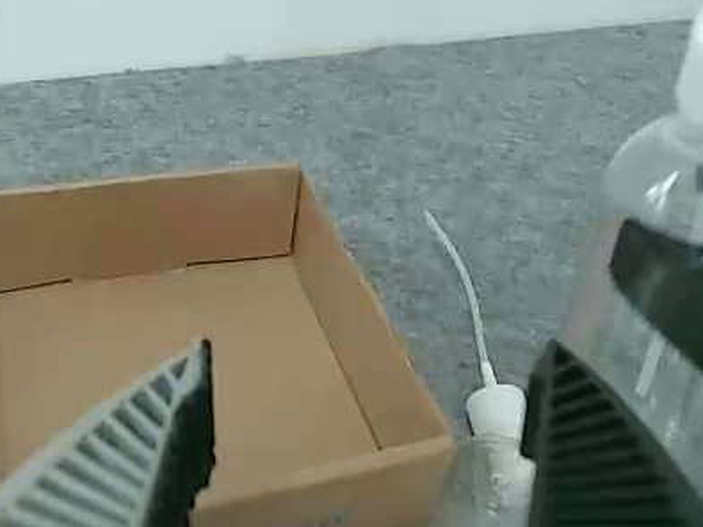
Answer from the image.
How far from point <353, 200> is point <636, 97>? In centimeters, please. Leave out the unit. 25.8
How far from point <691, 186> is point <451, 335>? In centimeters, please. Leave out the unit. 22.4
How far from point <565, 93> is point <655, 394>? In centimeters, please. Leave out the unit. 42.8
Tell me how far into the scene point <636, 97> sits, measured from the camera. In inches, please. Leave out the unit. 22.7
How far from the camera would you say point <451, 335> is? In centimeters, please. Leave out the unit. 37.2
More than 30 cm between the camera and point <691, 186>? no
